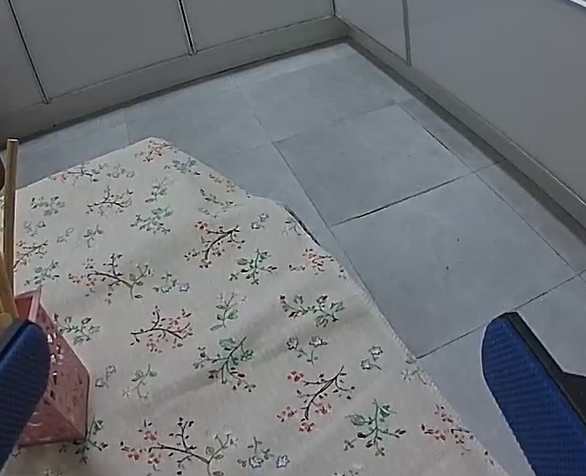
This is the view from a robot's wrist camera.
1. Which one is deeper in the image, point column 72, row 335 or point column 348, row 98?
A. point column 72, row 335
B. point column 348, row 98
B. point column 348, row 98
2. Depth reading at point column 200, row 372?
A. 21 centimeters
B. 10 centimeters
C. 42 centimeters
D. 84 centimeters
C. 42 centimeters
3. Which of point column 35, row 338 and point column 246, row 177 is the camera farther from?
A. point column 35, row 338
B. point column 246, row 177
B. point column 246, row 177
4. Need depth of point column 392, row 255 from the camera.
A. 85 centimeters
B. 41 centimeters
A. 85 centimeters
5. Work out how far point column 425, row 170 is from the camera's viewpoint.
A. 100 centimeters
B. 181 centimeters
A. 100 centimeters
6. How far is point column 246, row 177 located from point column 72, row 335?
A. 35 centimeters
B. 217 centimeters
C. 65 centimeters
D. 118 centimeters
C. 65 centimeters
